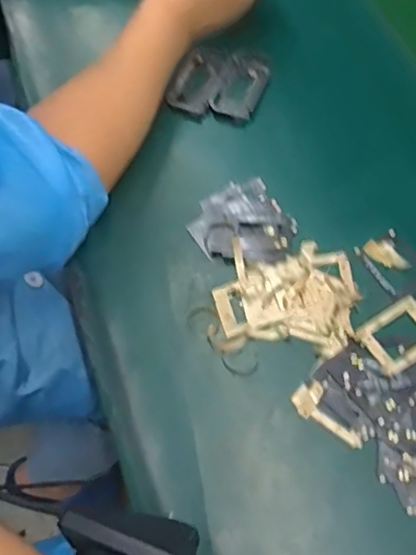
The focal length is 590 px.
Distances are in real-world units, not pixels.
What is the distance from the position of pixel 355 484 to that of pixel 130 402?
16.3cm

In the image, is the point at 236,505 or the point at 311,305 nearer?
the point at 236,505

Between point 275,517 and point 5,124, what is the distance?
0.318 meters

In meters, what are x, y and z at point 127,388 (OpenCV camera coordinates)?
(-0.057, 0.080, 0.420)

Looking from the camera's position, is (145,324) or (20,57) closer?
(145,324)

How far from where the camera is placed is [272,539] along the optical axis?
1.191 feet

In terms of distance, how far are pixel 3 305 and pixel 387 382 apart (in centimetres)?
41.4

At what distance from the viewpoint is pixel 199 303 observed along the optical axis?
0.443 metres

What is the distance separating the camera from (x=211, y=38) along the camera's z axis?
0.554 metres

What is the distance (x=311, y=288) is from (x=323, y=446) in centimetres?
11.5

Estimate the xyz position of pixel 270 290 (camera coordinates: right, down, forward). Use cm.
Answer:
(4.7, 1.0, 43.7)

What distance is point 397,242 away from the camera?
45.1cm

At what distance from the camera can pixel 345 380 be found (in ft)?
1.321

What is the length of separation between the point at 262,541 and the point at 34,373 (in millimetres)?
364

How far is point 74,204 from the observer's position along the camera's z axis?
0.430m

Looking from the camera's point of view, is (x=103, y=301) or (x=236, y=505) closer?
(x=236, y=505)

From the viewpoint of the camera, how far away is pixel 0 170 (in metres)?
0.382

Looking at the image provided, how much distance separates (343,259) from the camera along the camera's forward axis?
446 mm

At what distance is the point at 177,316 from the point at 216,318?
2.9cm

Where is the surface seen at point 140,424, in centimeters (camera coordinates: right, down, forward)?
(-4.6, 10.2, 40.7)

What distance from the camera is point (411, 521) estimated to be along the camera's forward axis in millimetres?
360

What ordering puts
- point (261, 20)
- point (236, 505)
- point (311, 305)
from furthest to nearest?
point (261, 20)
point (311, 305)
point (236, 505)

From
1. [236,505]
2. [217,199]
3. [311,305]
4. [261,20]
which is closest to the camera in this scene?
[236,505]
